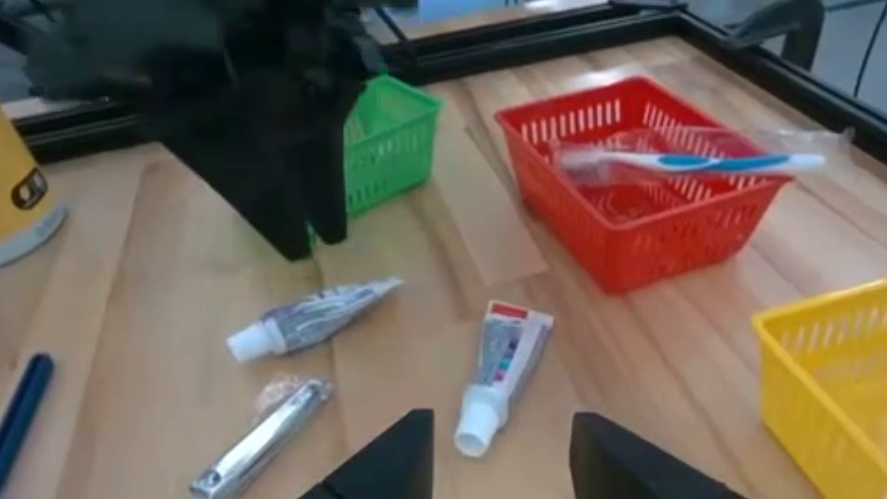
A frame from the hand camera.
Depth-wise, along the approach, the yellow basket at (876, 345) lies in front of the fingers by 149 millimeters.
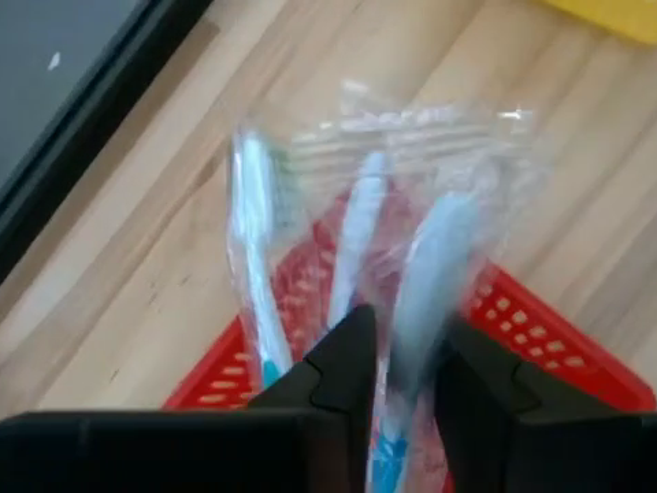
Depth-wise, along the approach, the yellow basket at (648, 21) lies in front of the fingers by 99 millimeters.
